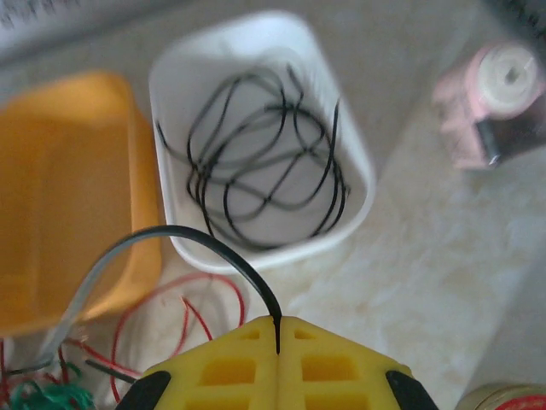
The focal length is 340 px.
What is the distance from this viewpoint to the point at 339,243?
0.29 metres

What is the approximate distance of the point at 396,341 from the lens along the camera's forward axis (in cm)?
26.0

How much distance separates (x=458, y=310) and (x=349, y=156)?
0.15 meters

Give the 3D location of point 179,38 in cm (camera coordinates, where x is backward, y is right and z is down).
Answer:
(-43.5, -12.2, -22.2)

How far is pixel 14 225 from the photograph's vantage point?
13.06 inches

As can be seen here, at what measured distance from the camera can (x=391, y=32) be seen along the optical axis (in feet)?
1.25

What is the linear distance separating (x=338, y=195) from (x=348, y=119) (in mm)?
74

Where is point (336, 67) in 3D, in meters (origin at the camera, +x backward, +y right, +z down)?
(-0.373, 0.071, -0.157)

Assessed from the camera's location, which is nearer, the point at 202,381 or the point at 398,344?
the point at 202,381

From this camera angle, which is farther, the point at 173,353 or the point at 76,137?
the point at 76,137

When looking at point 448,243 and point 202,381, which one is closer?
point 202,381

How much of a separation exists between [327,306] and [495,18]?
1.191 ft

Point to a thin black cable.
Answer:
[219,245]

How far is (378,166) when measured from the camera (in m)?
0.32

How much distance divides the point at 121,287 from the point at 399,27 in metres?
0.39

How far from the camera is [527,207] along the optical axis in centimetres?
28.2

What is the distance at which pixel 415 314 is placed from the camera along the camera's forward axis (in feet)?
0.87

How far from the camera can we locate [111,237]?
0.33 m
